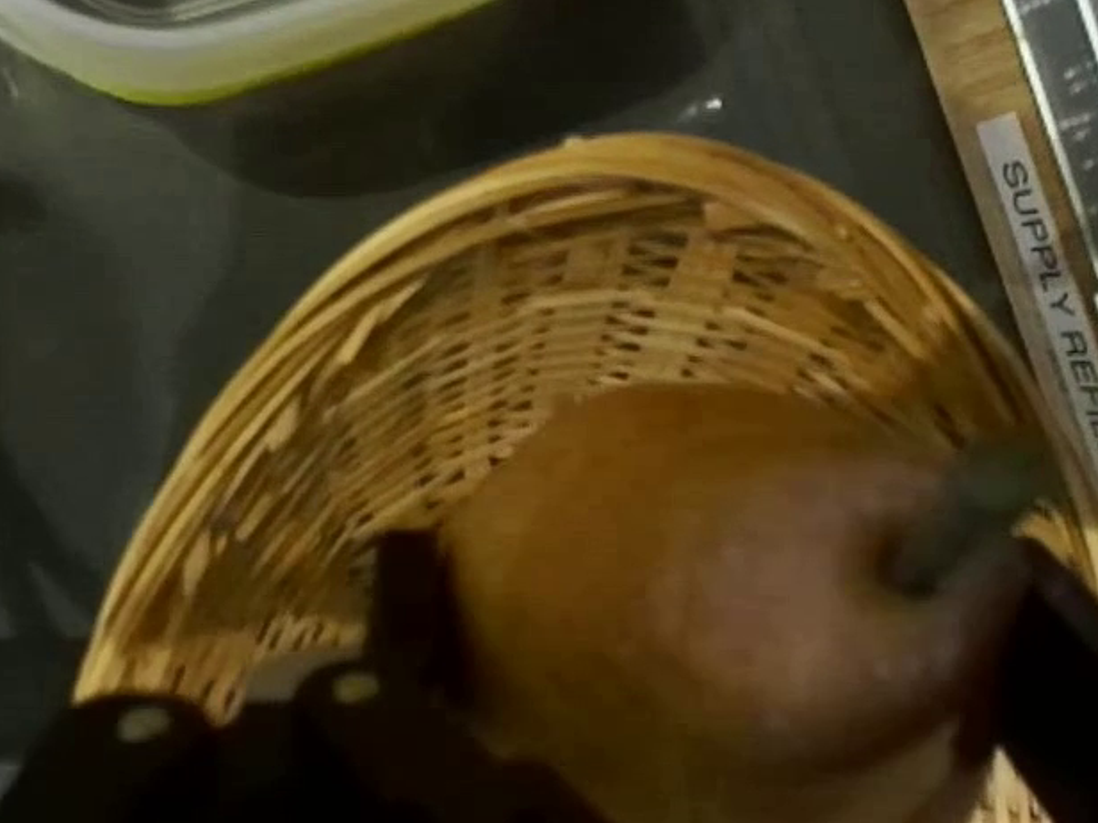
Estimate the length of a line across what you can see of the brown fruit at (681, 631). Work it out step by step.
Real size: about 5.5 cm
Opposite edges: (455, 591), (988, 687)
Apparent size = sqrt((988 - 455)^2 + (687 - 591)^2) = 542 px
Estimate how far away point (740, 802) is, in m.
0.124
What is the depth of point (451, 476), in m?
0.220
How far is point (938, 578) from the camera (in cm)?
12.3
